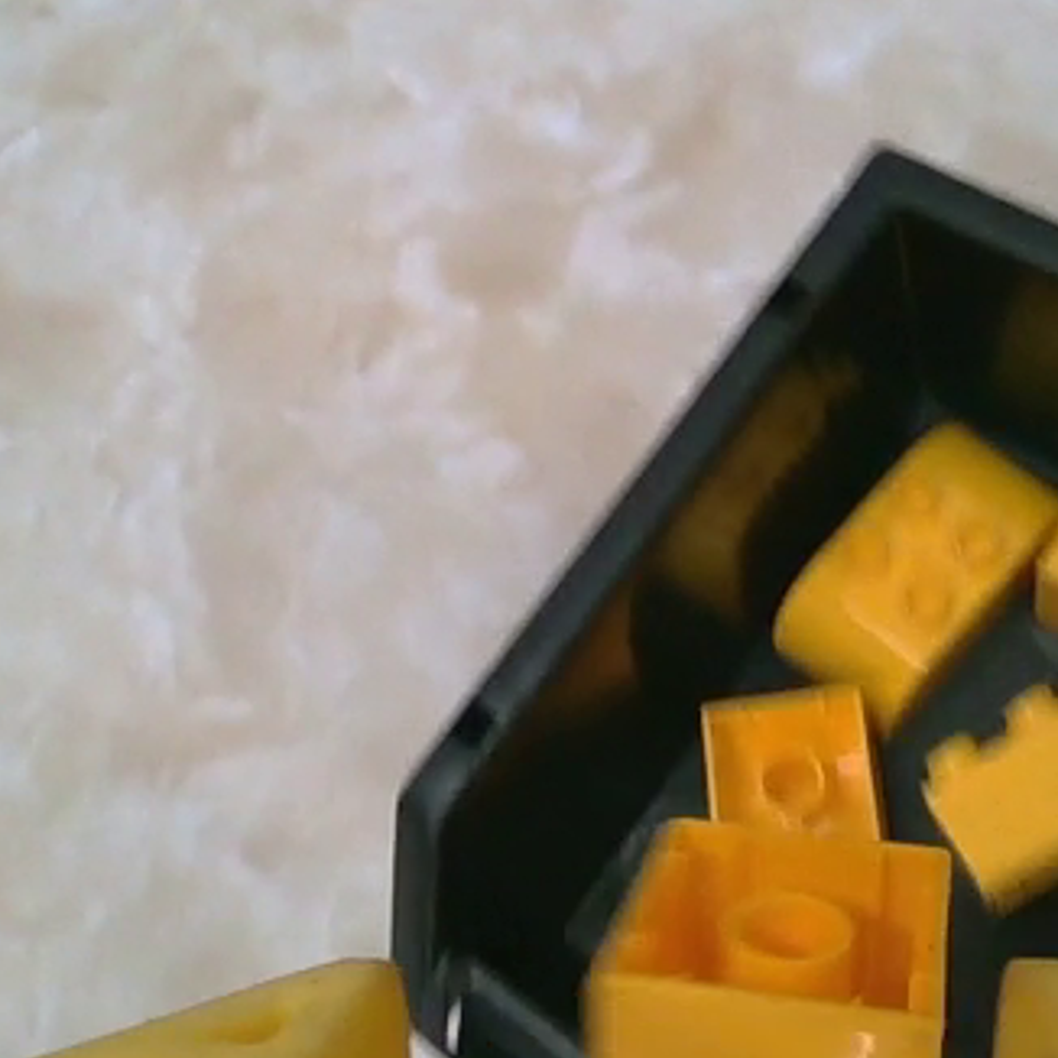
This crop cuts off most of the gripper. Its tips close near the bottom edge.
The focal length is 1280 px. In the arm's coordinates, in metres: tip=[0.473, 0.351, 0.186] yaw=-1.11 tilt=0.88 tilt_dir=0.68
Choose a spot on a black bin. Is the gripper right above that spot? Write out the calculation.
Black bin: pixel (670, 524)
Going straight down, the gripper lands at: (703, 1025)
Error right in the image ≈ -0.029 m
Error up in the image ≈ 0.084 m
Image right, in the arm's axes = (cos(yaw), sin(yaw)) = (cos(-1.11), sin(-1.11)) = (0.445, -0.896)
Image up, in the arm's axes = (-sin(yaw), cos(yaw)) = (0.896, 0.445)
Move = error right * image right + error up * image up = -0.029 * (0.445, -0.896) + 0.084 * (0.896, 0.445) = (0.062, 0.063) m
Goal = tip + move = (0.473, 0.351) + (0.062, 0.063) = (0.535, 0.414) m
Length of the move = sqrt(0.062^2 + 0.063^2) = 0.088 m
Lined up (within 0.02 m)? 0.088 >= 0.02, so no
